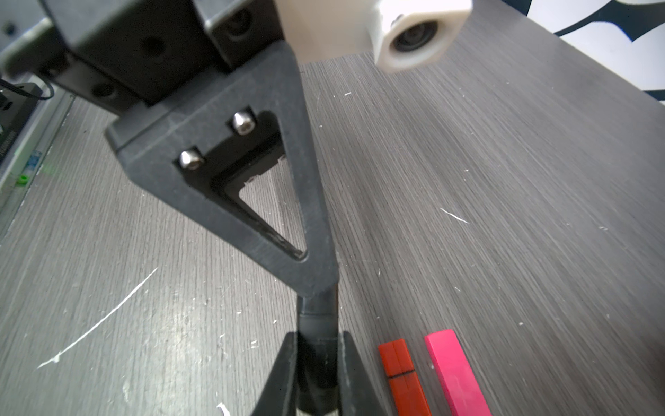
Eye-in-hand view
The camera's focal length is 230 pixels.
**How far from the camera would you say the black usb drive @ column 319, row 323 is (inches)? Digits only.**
3.6

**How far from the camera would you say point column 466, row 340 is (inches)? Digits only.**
6.0

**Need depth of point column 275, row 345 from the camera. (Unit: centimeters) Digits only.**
15.2

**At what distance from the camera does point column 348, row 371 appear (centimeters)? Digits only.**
7.2

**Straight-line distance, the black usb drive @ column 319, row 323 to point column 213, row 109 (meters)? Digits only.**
0.080

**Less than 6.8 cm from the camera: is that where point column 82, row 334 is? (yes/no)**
no

